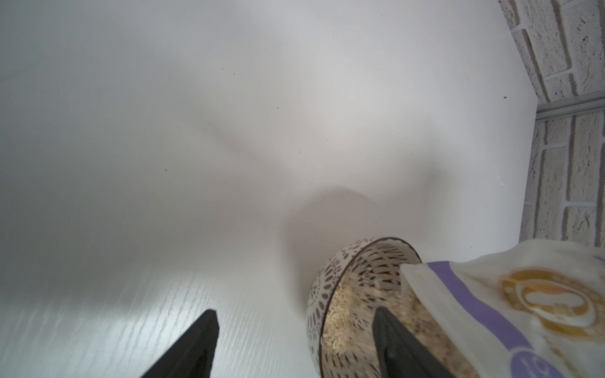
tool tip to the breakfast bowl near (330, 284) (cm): 3.9
